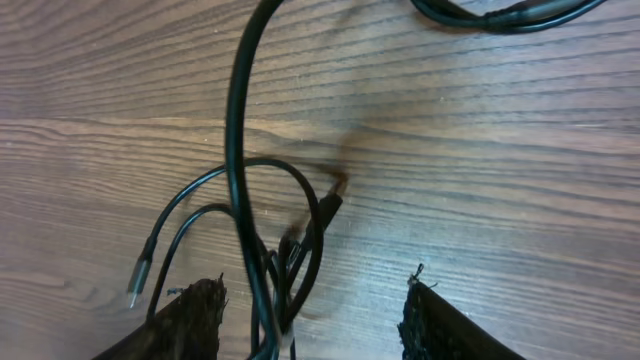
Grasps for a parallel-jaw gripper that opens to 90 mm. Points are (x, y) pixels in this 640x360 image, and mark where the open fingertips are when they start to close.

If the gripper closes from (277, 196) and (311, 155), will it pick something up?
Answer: No

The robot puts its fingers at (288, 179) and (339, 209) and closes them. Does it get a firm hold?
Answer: No

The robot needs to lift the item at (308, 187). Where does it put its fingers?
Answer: [[294, 206], [325, 174]]

